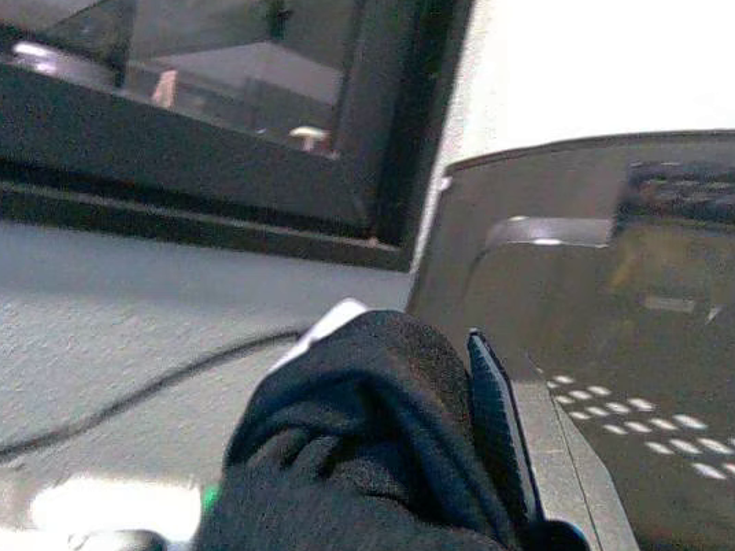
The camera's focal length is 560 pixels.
Question: For this image, determine the depth of pixel x=550, y=539. (Unit: centimetres)
Answer: about 6.7 centimeters

Question: If I'm looking through this camera, how far away is pixel x=373, y=96 in centimetres?
Answer: about 65.2 centimeters

Question: Could you work out the distance between pixel x=550, y=539 and pixel x=295, y=288 in centimetres?
Answer: about 54.3 centimeters

Question: Is pixel x=438, y=285 at a shallower depth than pixel x=295, y=288?
Answer: yes

Question: How far does pixel x=77, y=351 lie from the point of view of this shot in centimetres?
Answer: about 47.3 centimeters

Question: Does pixel x=402, y=332 fall at a range of less than 7 centimeters from the camera?
Answer: no

Question: From pixel x=402, y=332, how far is pixel x=77, y=351 in centimetres?
Answer: about 44.9 centimeters

